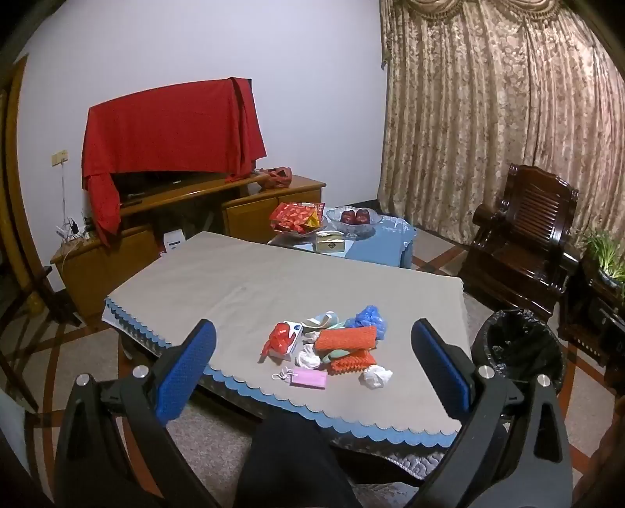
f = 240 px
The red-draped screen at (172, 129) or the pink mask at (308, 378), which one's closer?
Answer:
pink mask
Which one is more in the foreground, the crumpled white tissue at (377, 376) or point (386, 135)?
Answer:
crumpled white tissue at (377, 376)
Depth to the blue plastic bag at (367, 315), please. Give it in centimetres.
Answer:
53.9
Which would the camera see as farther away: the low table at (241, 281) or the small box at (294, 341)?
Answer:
low table
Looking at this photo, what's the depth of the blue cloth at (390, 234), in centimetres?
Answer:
117.4
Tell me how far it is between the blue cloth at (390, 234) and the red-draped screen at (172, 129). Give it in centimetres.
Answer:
142.8
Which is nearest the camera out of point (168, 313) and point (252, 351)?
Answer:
point (252, 351)
